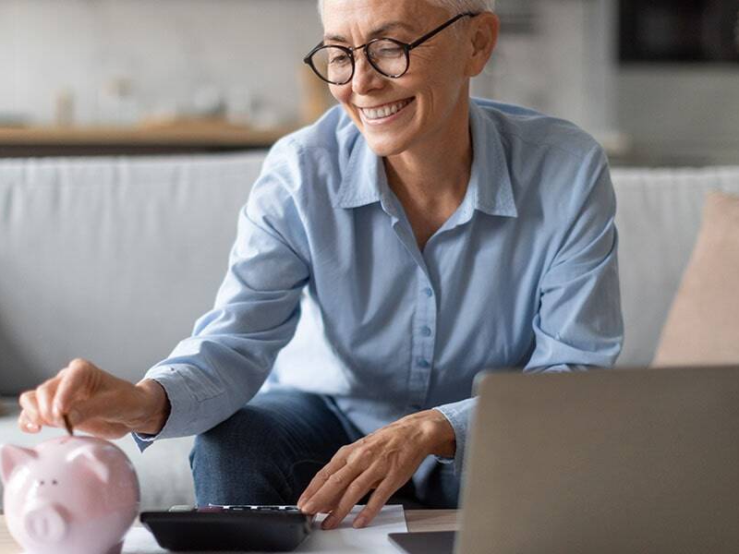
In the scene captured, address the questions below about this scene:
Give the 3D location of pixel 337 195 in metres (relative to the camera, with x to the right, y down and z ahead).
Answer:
(-0.04, -0.11, 1.72)

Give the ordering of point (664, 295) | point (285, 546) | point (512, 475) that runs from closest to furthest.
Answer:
point (512, 475) < point (285, 546) < point (664, 295)

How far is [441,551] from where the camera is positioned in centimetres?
117

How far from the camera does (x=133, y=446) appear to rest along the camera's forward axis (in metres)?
2.10

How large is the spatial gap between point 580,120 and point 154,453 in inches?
156

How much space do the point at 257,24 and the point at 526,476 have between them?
4.72 meters

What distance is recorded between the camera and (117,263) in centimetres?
244

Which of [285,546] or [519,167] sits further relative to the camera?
[519,167]

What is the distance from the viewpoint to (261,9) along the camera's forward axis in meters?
5.48

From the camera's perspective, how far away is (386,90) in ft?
5.25

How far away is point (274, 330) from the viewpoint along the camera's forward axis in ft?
5.48

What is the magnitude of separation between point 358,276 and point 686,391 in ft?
2.66

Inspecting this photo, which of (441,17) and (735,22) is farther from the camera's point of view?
(735,22)

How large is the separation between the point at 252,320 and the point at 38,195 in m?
1.03

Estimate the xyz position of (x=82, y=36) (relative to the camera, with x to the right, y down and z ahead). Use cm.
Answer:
(-125, -105, 540)

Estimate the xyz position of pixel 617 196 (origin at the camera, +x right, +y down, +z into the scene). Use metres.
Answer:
(0.51, -0.17, 2.56)

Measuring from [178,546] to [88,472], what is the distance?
5.7 inches

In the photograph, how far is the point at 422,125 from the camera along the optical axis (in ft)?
5.34

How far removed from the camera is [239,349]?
63.0 inches

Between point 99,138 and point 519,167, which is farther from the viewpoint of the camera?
point 99,138

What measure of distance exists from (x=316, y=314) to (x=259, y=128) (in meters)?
3.42

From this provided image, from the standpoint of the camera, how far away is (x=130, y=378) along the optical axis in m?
2.45

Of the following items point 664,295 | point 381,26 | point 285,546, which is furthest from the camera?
point 664,295
